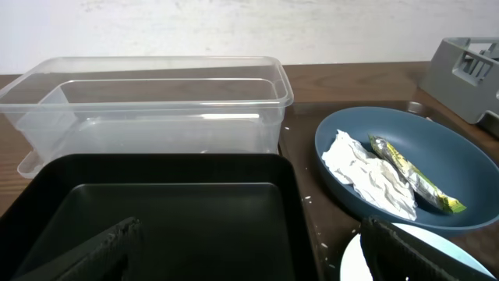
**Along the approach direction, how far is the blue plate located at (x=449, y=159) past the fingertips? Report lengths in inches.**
About 8.3 inches, forward only.

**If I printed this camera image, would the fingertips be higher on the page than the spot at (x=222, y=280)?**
Yes.

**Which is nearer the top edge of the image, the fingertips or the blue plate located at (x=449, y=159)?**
The blue plate located at (x=449, y=159) is closer to the top edge than the fingertips.

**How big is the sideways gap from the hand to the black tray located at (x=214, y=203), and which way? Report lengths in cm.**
My estimate is 4.2 centimeters left.

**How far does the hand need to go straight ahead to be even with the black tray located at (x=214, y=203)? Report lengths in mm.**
Close to 154 millimeters.

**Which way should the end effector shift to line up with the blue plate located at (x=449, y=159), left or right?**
I'm going with right.

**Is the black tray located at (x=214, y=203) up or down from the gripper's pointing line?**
Go down.

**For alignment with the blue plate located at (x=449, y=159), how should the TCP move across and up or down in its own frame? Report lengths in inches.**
Move 10.0 inches right and 3.6 inches down.

